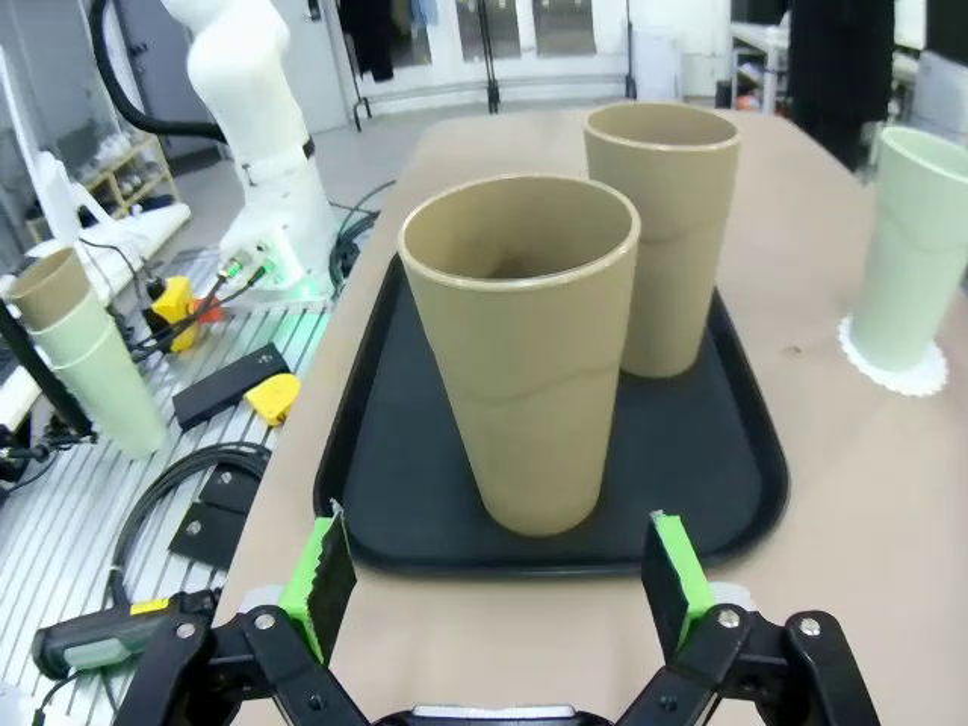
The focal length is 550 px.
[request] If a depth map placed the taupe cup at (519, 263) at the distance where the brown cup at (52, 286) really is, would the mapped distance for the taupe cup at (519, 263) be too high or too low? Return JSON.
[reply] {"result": "too high"}
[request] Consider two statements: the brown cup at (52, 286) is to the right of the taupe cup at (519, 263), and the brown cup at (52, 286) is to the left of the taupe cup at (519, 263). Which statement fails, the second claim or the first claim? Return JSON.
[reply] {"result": "the first claim"}
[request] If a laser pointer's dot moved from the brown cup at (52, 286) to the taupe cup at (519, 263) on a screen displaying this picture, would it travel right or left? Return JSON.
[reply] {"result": "right"}
